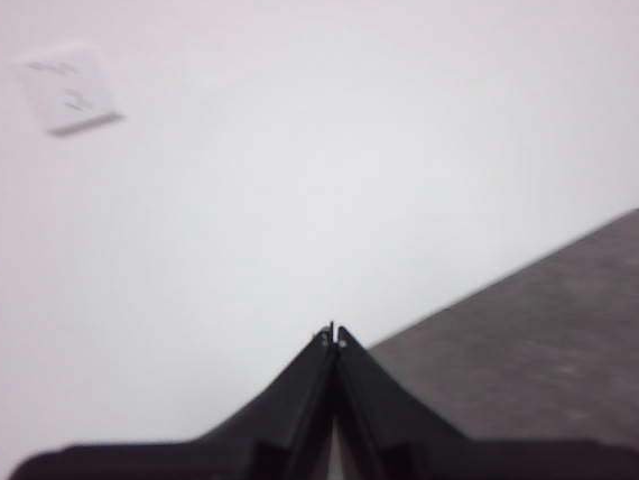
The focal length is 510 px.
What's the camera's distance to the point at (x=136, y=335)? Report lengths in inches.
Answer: It's 27.8 in away.
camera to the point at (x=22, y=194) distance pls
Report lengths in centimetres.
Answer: That's 63.3 cm.
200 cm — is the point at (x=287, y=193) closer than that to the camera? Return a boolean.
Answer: True
